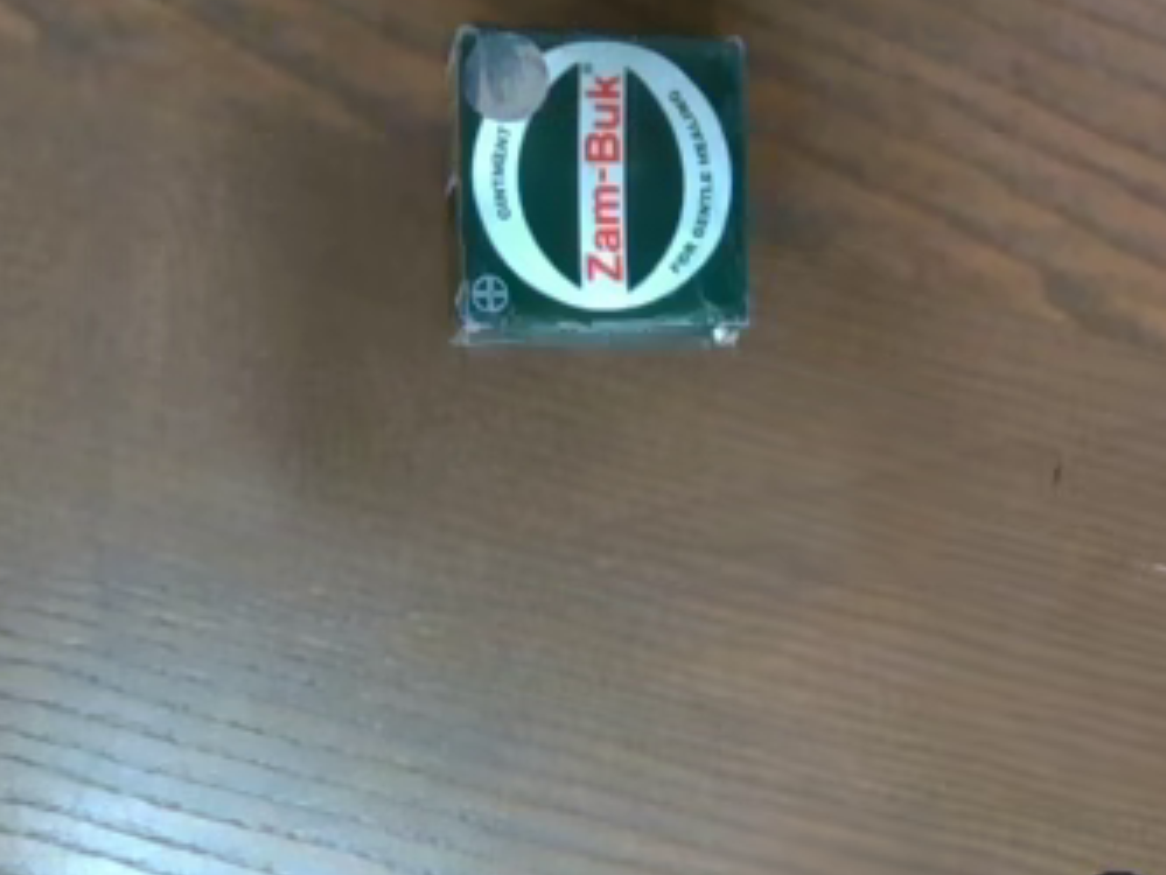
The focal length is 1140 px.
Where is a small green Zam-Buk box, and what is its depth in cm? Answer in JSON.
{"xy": [604, 117], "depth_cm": 23.9}
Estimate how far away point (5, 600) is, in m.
0.250
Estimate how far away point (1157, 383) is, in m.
0.286
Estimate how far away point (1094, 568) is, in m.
0.286
